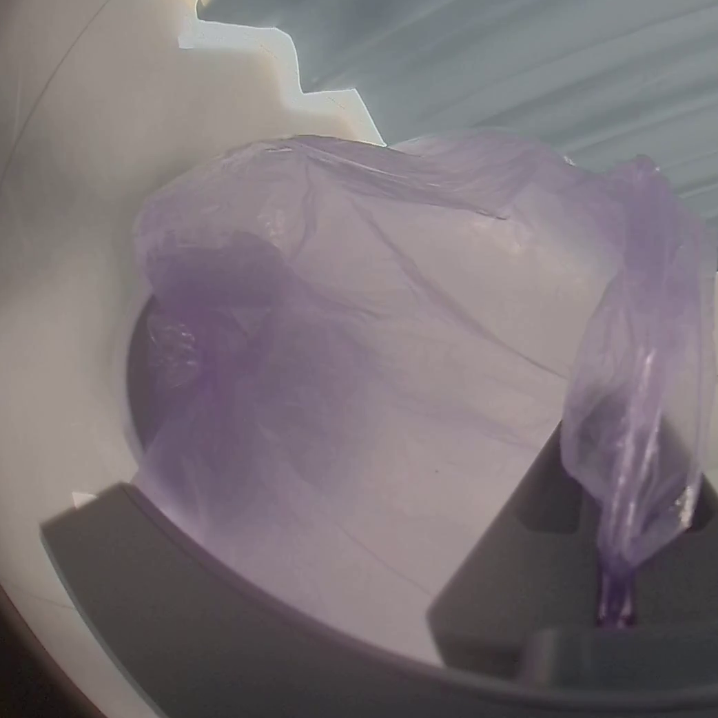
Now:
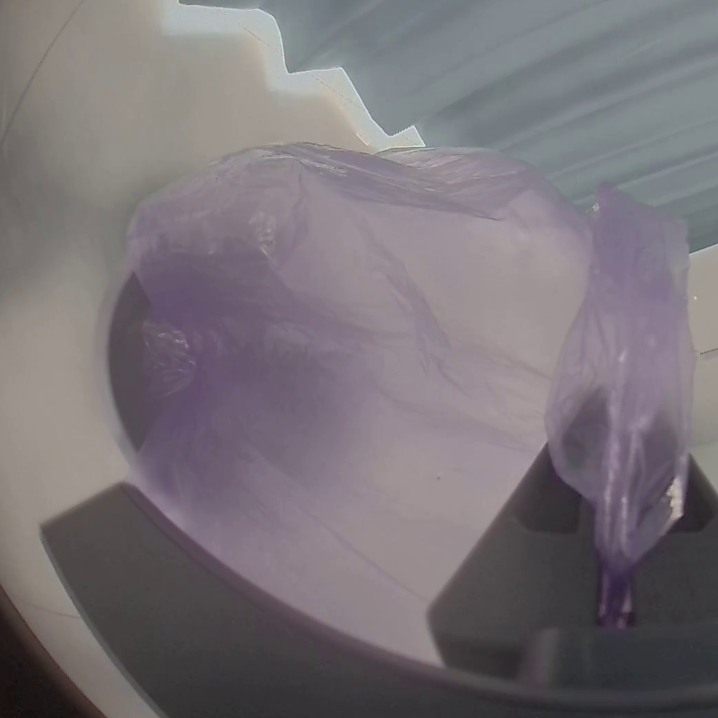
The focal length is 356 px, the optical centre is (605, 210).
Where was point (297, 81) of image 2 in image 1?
[311, 101]
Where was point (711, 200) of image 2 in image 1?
[713, 229]
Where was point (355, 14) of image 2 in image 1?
[370, 41]
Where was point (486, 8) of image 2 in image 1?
[498, 39]
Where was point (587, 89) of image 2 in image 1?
[594, 120]
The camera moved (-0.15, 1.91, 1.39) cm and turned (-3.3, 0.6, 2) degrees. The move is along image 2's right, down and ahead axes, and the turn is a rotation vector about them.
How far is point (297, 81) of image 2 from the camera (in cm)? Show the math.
In image 1: (311, 101)
Lens distortion: too large to triangulate
Depth by eye ≈ 48.7 cm
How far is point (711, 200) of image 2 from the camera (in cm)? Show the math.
In image 1: (713, 229)
Lens distortion: small
With the camera's turn undone = (713, 229) rotated by (3.3, -0.6, -2) degrees = (709, 205)
Shift in y = 205 − 200 = 5 px, too small to triangulate
Depth by eye ≈ 138.6 cm
